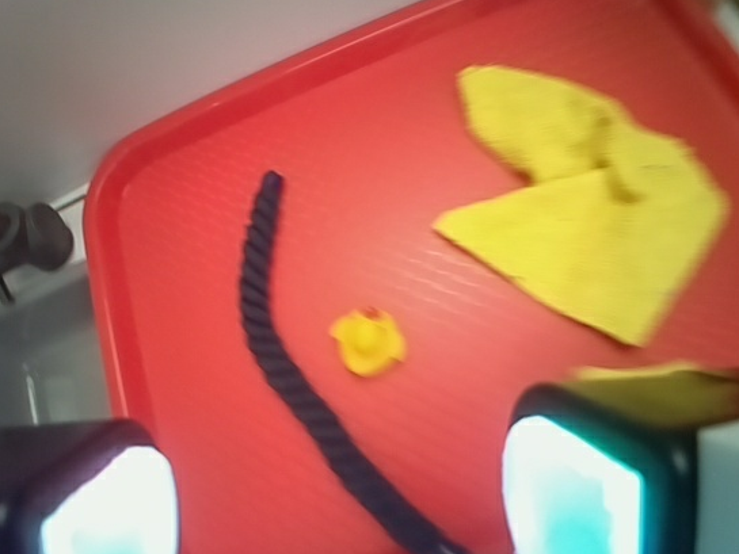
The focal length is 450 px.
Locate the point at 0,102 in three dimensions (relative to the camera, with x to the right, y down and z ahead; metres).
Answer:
(-0.216, -0.103, 0.233)

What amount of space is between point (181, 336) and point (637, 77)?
30.4 cm

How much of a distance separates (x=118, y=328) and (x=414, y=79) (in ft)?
0.760

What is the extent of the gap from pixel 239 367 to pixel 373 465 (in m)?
0.089

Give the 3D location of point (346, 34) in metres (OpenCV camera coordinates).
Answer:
(-0.014, -0.152, 0.274)

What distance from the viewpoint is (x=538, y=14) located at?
0.882 feet

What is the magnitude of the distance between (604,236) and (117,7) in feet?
0.919

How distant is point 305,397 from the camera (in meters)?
0.235

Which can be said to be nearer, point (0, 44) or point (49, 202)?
point (0, 44)

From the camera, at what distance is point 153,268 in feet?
0.873

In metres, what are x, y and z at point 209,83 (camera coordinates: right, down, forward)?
(-0.102, -0.124, 0.275)

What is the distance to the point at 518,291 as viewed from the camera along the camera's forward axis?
23.5 cm

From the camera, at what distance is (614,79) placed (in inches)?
9.99

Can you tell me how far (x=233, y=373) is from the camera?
0.246 meters

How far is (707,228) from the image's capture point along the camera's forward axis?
222mm

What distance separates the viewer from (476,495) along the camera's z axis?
0.218 meters

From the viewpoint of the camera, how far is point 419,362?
23.4 centimetres

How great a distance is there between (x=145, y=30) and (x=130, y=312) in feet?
0.536

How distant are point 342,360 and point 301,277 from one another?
52 mm
